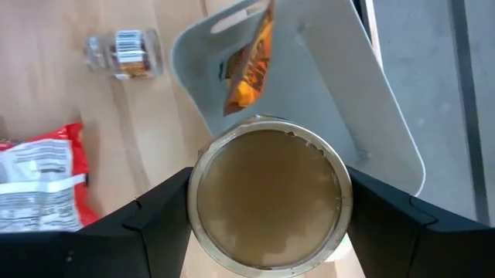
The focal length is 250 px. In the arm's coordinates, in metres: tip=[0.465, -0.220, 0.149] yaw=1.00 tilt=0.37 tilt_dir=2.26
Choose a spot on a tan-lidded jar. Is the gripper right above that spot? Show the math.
Tan-lidded jar: pixel (271, 193)
Going straight down, the gripper lands at: (270, 180)
Gap right in the picture ≈ -0.004 m
Gap up in the picture ≈ -0.001 m
Picture right, in the arm's axes = (cos(yaw), sin(yaw)) = (cos(1.00), sin(1.00)) = (0.540, 0.841)
Picture up, in the arm's axes = (-sin(yaw), cos(yaw)) = (-0.841, 0.540)
Move = gap right × picture right + gap up × picture up = -0.004 × (0.540, 0.841) + (-0.001) × (-0.841, 0.540) = (-0.001, -0.004) m
Target = tip + move = (0.465, -0.220) + (-0.001, -0.004) = (0.464, -0.224) m
Distance to move = √((-0.001)² + (-0.004)²) = 0.004 m
Lined up (within 0.02 m)? 0.004 < 0.02, so yes
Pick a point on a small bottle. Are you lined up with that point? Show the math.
Small bottle: pixel (122, 52)
Going straight down, the gripper lands at: (270, 180)
Gap right in the picture ≈ -0.100 m
Gap up in the picture ≈ 0.085 m
Picture right, in the arm's axes = (cos(yaw), sin(yaw)) = (cos(1.00), sin(1.00)) = (0.540, 0.841)
Picture up, in the arm's axes = (-sin(yaw), cos(yaw)) = (-0.841, 0.540)
Move = gap right × picture right + gap up × picture up = -0.100 × (0.540, 0.841) + 0.085 × (-0.841, 0.540) = (-0.125, -0.038) m
Target = tip + move = (0.465, -0.220) + (-0.125, -0.038) = (0.340, -0.258) m
Distance to move = √((-0.125)² + (-0.038)²) = 0.131 m
Lined up (within 0.02 m)? 0.131 ≥ 0.02, so no
